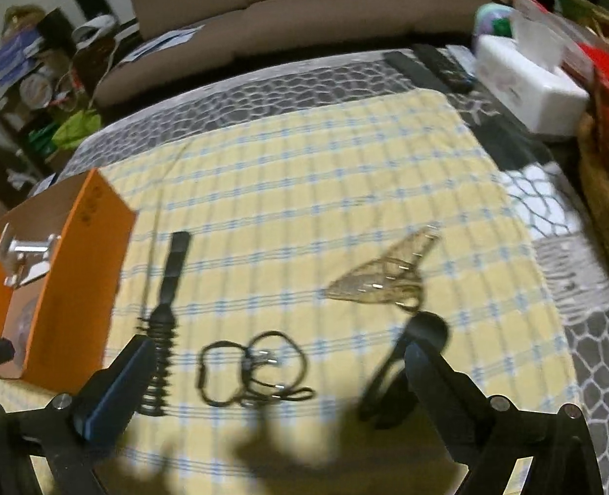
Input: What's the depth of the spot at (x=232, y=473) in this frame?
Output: About 6.9 inches from the camera.
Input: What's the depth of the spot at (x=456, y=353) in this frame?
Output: About 7.9 inches from the camera.
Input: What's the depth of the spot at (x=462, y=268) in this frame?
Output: About 9.3 inches from the camera.
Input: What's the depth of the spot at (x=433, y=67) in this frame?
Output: About 16.2 inches from the camera.
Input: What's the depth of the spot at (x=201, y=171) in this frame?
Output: About 14.7 inches from the camera.
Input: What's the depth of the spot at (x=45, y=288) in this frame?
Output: About 7.2 inches from the camera.
